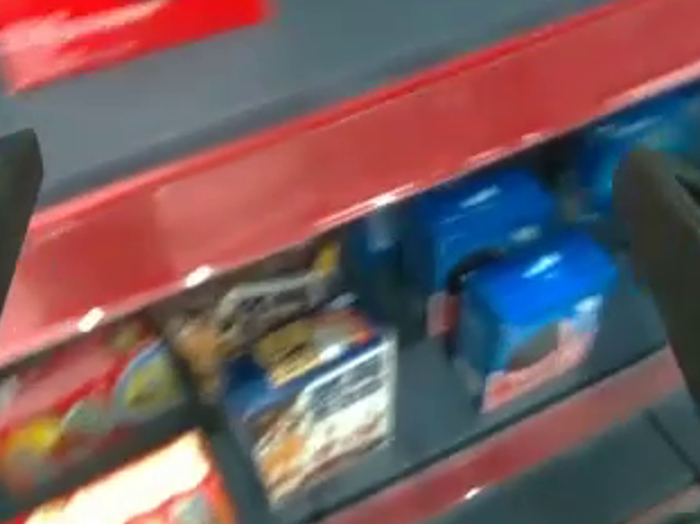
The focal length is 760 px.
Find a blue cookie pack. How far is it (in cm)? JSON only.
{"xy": [486, 211], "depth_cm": 56.6}
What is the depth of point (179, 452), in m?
0.51
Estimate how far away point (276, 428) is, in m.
0.48
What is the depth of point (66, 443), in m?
0.58
